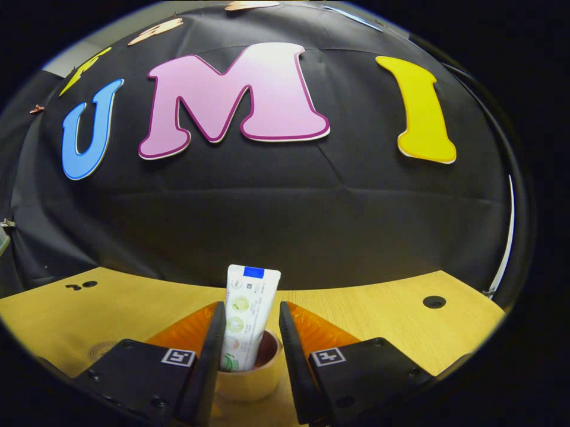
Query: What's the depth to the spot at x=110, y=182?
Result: ~30.2 centimeters
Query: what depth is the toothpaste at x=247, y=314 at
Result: ~13.1 centimeters
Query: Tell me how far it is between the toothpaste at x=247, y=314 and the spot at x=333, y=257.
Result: ~27.2 centimeters
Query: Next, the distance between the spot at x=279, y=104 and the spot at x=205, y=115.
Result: ~13.4 centimeters
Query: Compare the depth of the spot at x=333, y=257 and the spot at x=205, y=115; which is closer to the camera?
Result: The spot at x=205, y=115
